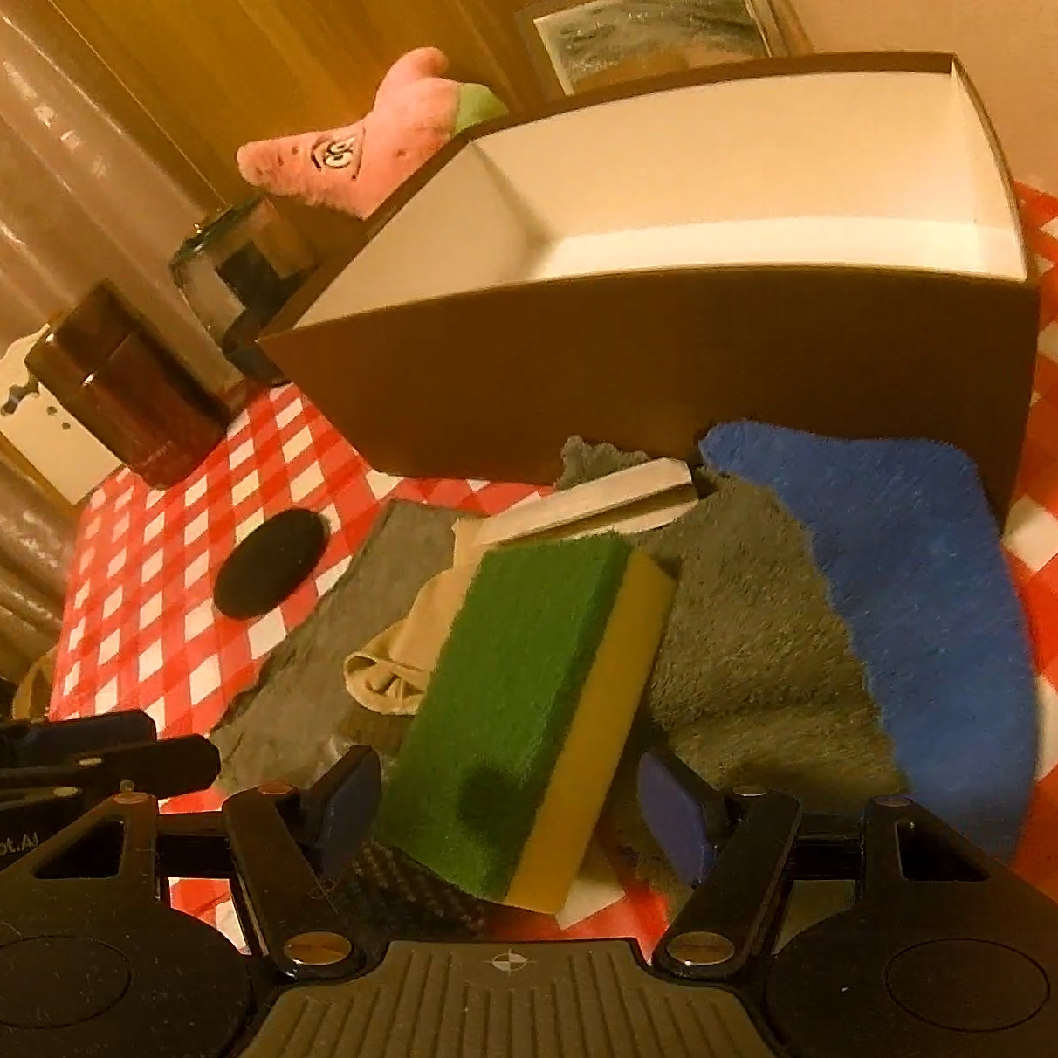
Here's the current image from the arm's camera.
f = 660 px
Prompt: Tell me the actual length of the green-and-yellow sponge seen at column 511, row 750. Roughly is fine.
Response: 11 centimeters.

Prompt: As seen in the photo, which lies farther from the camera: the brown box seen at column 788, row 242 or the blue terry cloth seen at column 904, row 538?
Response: The brown box.

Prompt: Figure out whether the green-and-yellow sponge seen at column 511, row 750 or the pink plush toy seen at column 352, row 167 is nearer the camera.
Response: The green-and-yellow sponge.

